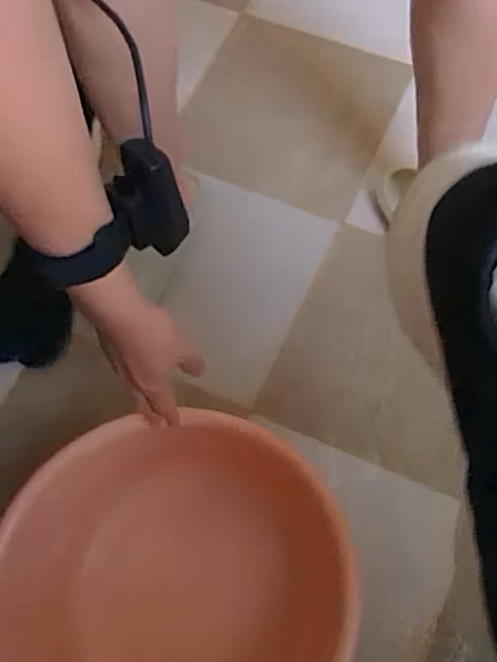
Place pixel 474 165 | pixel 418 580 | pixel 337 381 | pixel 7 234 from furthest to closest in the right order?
1. pixel 7 234
2. pixel 337 381
3. pixel 418 580
4. pixel 474 165

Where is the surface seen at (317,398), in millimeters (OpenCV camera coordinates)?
(86, 85, 743)

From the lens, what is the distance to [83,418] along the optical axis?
797 millimetres

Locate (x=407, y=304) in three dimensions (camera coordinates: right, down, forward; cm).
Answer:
(7.6, -1.2, 28.3)

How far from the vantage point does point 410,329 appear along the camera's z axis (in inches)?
11.09

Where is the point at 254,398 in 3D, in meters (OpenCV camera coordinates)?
(0.009, 0.087, 0.762)

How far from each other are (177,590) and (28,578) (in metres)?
0.153

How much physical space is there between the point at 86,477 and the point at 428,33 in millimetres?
570

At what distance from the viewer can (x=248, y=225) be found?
817 mm

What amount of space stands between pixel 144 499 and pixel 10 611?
0.173 meters

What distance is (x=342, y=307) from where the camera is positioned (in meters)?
0.782

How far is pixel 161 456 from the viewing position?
0.708m

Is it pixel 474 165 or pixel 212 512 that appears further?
pixel 212 512

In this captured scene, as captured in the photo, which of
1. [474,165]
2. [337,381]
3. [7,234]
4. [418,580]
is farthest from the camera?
[7,234]

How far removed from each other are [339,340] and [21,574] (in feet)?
1.447

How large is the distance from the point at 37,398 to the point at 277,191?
1.425 ft

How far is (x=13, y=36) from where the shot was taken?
0.276m

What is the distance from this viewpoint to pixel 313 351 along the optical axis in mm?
774

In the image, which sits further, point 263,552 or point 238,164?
point 238,164

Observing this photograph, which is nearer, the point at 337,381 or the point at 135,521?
the point at 135,521

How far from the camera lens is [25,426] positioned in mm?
778

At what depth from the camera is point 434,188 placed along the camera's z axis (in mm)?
272

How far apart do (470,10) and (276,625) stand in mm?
633
